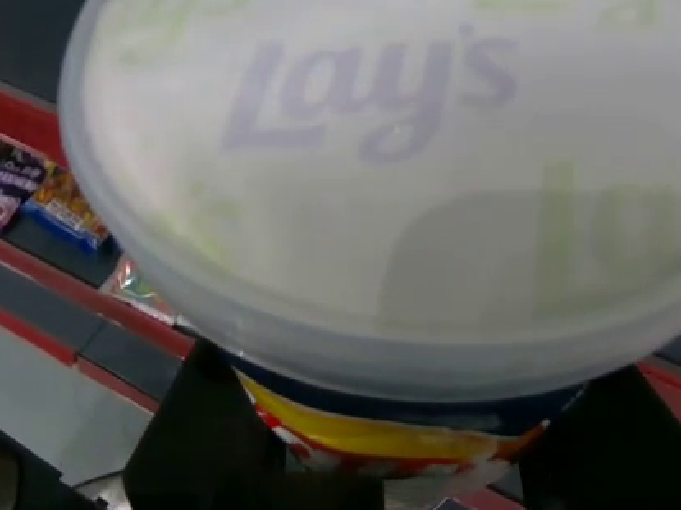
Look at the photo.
What is the distance between the camera and the point at <31, 384>?
a. 119.4 cm
b. 66.6 cm
a
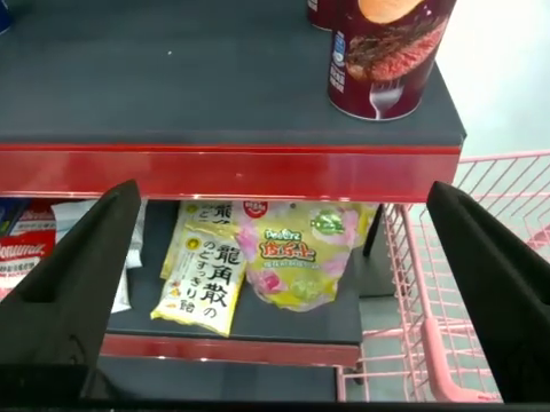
What is the distance between the camera and the cart at pixel <438, 353>?
a. 36.5 cm
b. 72.6 cm
a
